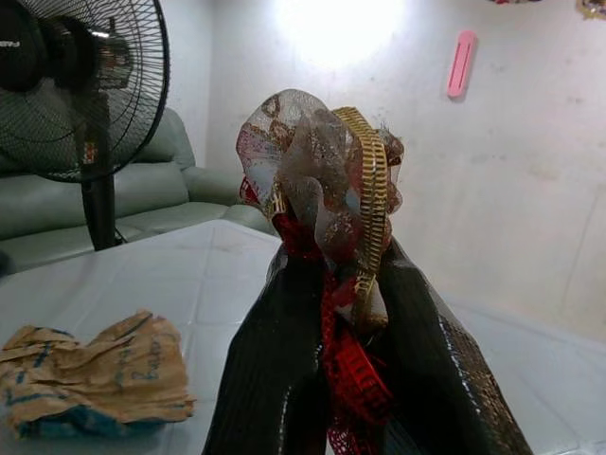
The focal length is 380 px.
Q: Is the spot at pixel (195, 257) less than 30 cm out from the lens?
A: No.
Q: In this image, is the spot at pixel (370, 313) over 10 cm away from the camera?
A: No.
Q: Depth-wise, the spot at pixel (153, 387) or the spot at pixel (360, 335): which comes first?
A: The spot at pixel (360, 335).
